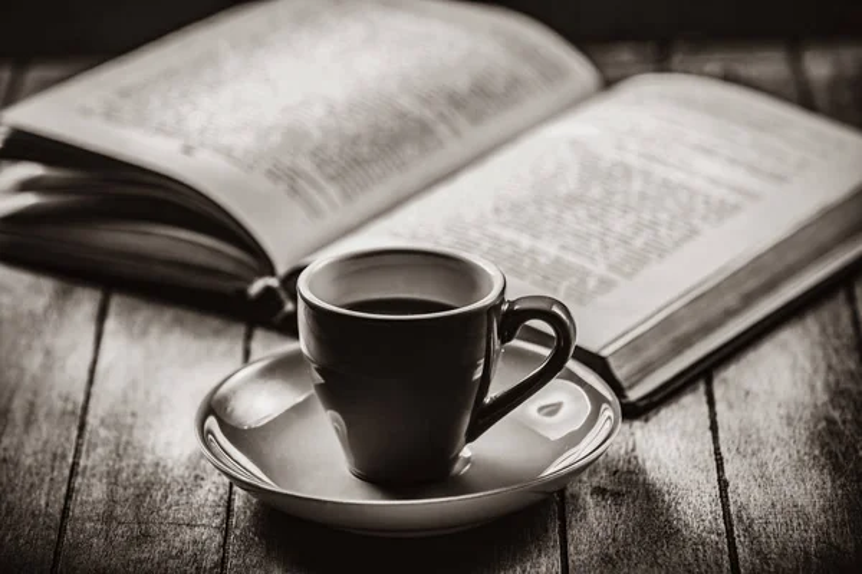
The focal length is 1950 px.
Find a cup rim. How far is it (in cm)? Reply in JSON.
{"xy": [401, 250], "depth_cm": 58.6}
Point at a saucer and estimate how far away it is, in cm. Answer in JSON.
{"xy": [325, 490], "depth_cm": 57.3}
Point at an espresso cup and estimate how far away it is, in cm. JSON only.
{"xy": [417, 353], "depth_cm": 54.7}
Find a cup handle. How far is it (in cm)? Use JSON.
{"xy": [536, 376], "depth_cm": 57.6}
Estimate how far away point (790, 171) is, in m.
0.780
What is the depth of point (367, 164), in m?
0.779
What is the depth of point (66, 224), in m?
0.759
